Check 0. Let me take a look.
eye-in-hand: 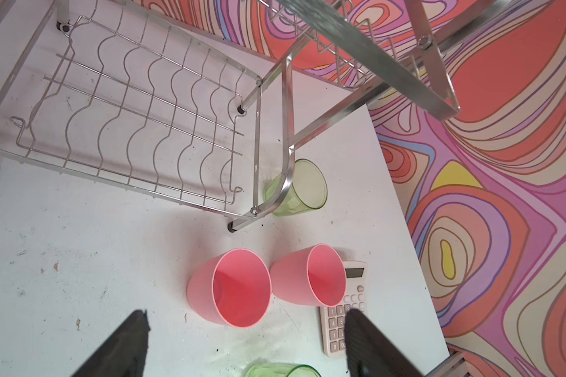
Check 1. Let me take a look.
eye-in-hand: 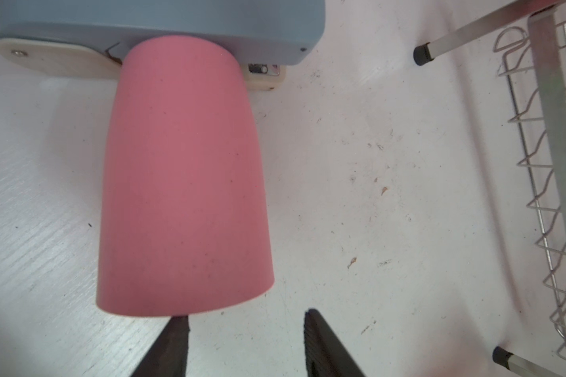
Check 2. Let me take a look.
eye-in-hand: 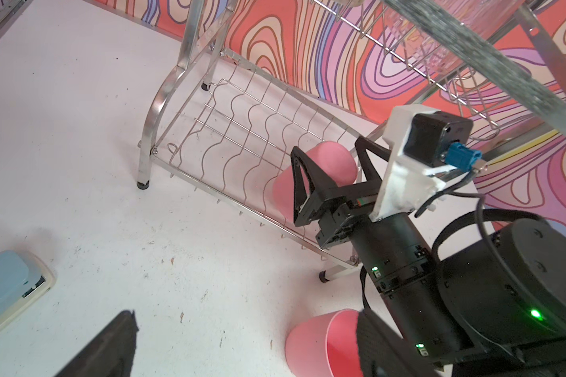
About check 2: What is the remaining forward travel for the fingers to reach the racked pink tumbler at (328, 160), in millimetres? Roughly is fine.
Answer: 228
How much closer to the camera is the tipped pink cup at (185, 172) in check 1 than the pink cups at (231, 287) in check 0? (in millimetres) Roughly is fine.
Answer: 283
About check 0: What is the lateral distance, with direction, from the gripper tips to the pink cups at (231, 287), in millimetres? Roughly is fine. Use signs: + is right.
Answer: -18
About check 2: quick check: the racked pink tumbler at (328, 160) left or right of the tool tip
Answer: right
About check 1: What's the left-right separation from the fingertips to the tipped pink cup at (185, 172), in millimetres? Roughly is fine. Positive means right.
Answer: -21
